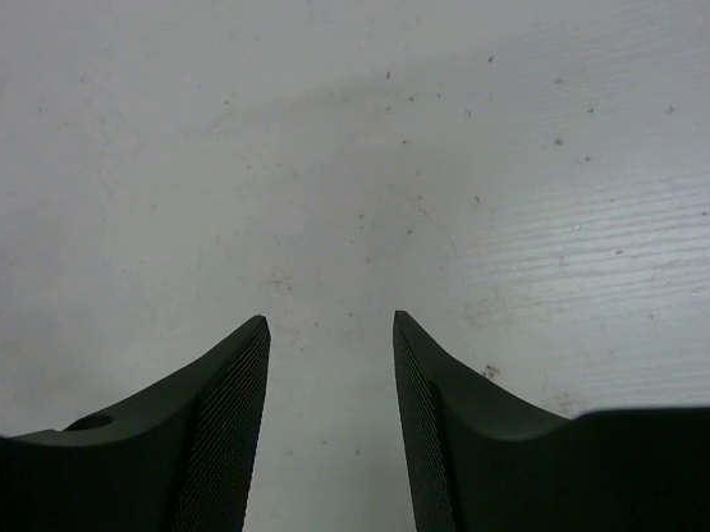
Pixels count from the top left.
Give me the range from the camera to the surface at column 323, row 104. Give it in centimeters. 27.5cm.
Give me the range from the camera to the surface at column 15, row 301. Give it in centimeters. 33.8cm.
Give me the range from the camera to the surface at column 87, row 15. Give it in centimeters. 36.3cm.
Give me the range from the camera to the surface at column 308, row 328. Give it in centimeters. 25.6cm.
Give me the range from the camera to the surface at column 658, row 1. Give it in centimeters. 22.2cm.
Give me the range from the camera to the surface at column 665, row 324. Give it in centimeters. 20.0cm.
